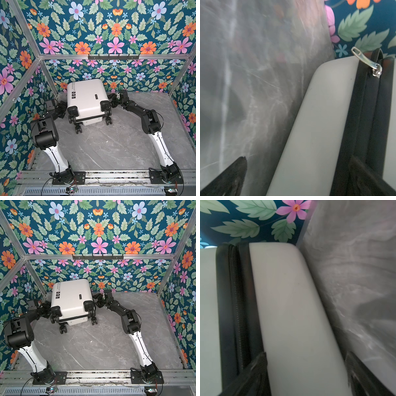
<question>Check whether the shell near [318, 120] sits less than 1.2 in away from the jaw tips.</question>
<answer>no</answer>
